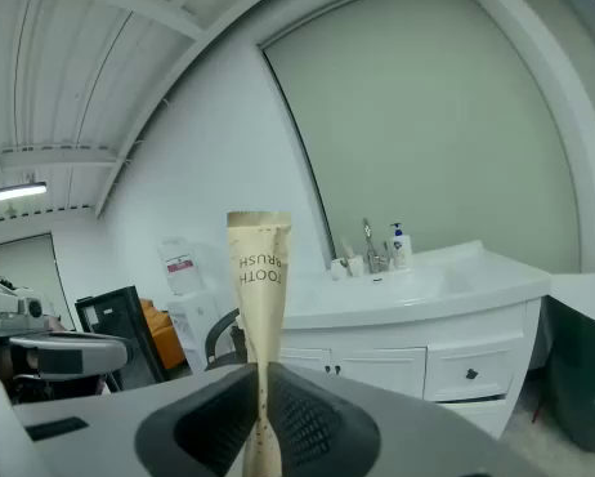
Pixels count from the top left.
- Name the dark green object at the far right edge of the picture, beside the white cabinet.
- A large dark green bin-like container
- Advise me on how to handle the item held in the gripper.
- Grip it gently but firmly, so the thin paper doesn't crumple or tear.
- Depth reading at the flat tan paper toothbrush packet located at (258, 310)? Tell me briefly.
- It's about 10.7 cm away.
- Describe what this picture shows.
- A gripper holds a tan paper toothbrush packet in a white room, with a sink and vanity cabinet behind it.
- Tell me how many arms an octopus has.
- An octopus has eight arms.
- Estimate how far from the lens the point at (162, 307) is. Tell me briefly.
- Roughly 190.0 cm.
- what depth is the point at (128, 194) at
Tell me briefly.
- 194.7 cm or so.
